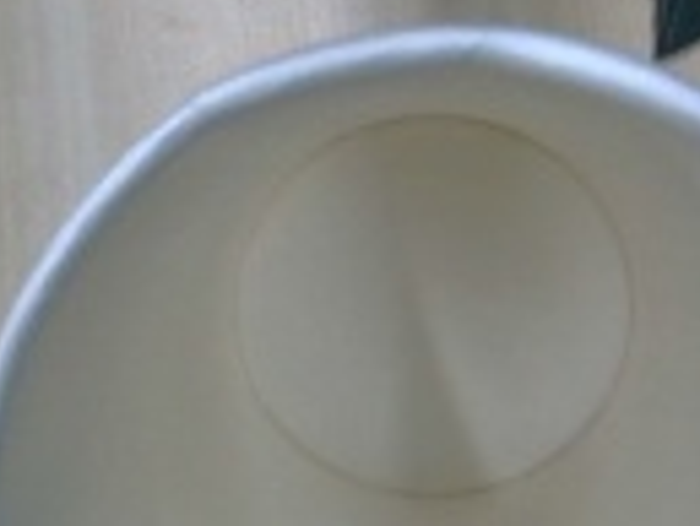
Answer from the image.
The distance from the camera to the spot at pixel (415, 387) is 15.9 cm.
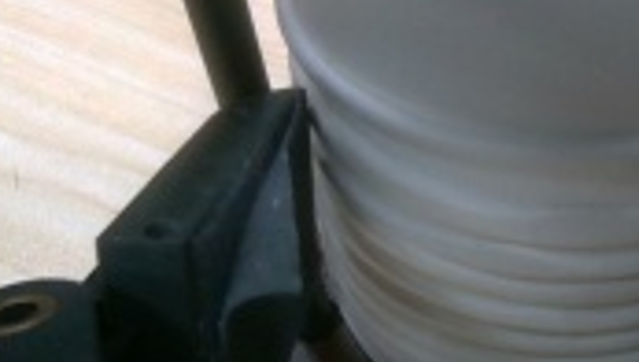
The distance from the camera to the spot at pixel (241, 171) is 7.7 cm.
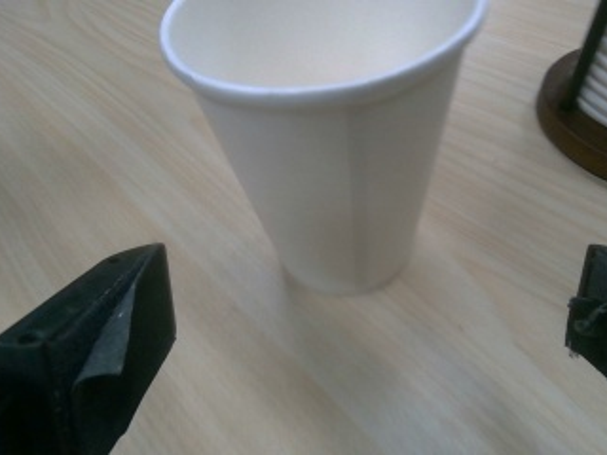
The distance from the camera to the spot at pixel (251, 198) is 11.7 cm.
